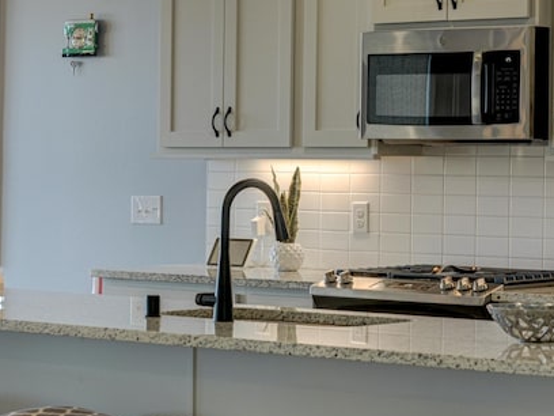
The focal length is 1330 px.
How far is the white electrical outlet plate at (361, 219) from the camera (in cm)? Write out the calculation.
Edge pixels: (360, 201), (360, 234)
Real span ≈ 13.1 cm
Span in the image = 234 - 201 = 33 px
Depth = focal length × real span / span in the image = 1330 × 13.1 / 33 = 528.0 cm
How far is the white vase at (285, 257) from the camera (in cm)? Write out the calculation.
Edge pixels: (271, 257), (304, 257)
Real span ≈ 12.9 cm
Span in the image = 304 - 271 = 33 px
Depth = focal length × real span / span in the image = 1330 × 12.9 / 33 = 519.9 cm
